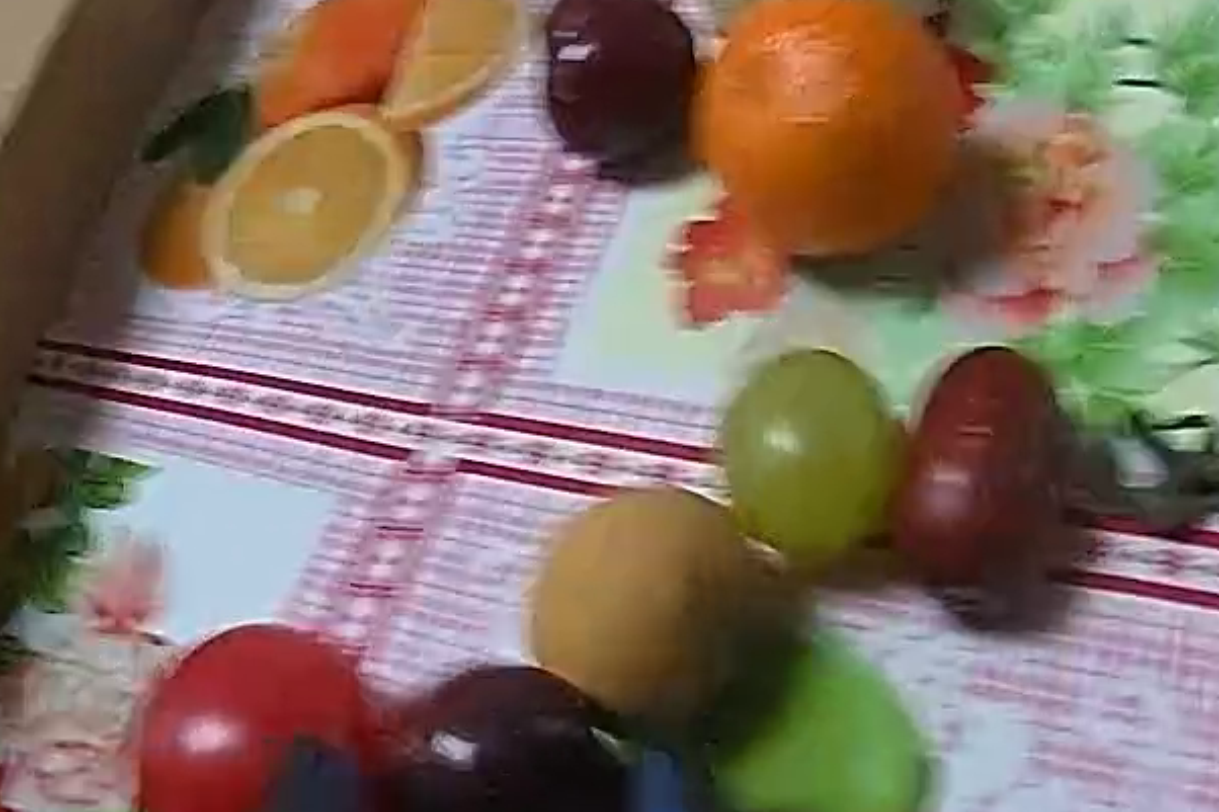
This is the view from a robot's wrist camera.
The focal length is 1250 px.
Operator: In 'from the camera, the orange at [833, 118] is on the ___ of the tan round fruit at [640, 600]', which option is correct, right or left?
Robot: Right.
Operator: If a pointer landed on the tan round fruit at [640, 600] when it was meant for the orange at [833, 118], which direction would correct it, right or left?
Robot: Right.
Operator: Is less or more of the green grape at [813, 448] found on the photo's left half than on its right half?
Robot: Less.
